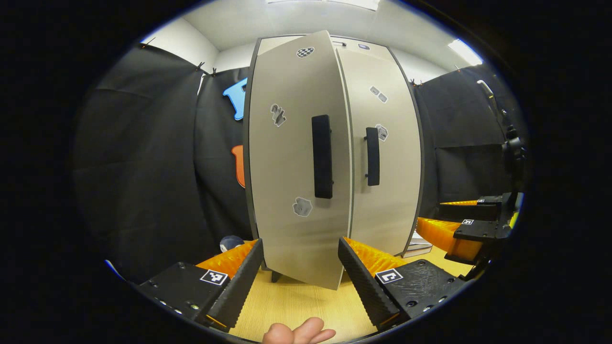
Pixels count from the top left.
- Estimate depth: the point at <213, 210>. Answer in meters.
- Around 0.781 meters.
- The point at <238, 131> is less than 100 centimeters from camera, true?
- yep
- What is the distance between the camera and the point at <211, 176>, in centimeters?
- Approximately 76.5 centimeters.
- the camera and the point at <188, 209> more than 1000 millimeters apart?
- nope
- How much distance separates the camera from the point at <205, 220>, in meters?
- It's about 0.735 meters away.
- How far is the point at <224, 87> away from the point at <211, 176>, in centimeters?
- 66.4 centimeters or so.
